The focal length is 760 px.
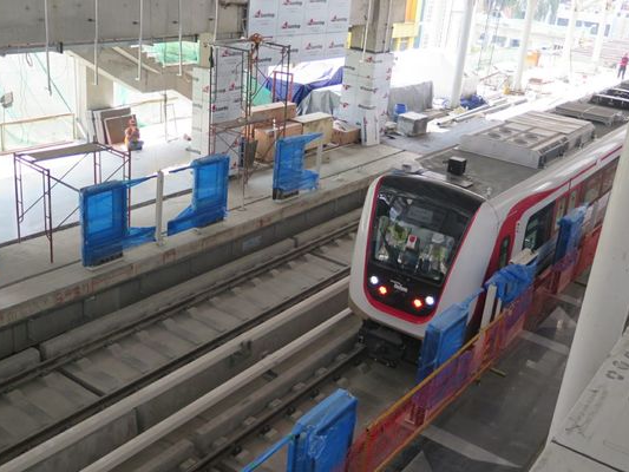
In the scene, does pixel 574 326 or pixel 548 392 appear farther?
pixel 574 326

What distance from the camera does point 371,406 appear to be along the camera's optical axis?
10.5 metres

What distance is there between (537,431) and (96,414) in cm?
574

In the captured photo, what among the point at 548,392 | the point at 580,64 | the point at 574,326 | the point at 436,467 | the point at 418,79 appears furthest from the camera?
the point at 580,64

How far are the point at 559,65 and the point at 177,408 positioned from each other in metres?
30.9

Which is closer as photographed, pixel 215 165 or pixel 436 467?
pixel 436 467

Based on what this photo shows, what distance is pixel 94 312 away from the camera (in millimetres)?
12321

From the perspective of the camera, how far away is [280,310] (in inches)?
516

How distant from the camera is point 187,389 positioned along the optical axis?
10313 mm

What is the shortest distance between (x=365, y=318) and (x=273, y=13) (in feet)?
29.7

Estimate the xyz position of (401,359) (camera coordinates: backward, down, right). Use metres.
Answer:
(-10.99, 1.78, 1.26)

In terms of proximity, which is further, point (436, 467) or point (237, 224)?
point (237, 224)

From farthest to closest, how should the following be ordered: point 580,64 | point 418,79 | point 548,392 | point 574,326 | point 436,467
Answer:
point 580,64
point 418,79
point 574,326
point 548,392
point 436,467

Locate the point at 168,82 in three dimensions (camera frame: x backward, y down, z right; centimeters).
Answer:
(-1917, -386, -367)

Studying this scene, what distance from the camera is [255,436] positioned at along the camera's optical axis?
9612 millimetres

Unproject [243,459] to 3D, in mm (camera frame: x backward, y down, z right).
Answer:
(-9176, 2685, -850)

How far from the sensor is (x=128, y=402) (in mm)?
9484

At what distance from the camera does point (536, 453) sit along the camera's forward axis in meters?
9.70

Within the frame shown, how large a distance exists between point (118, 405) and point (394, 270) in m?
4.03

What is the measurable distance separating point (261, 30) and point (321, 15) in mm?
2189

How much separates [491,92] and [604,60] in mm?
10935

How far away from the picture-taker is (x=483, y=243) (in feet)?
33.5

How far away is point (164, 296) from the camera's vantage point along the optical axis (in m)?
12.9
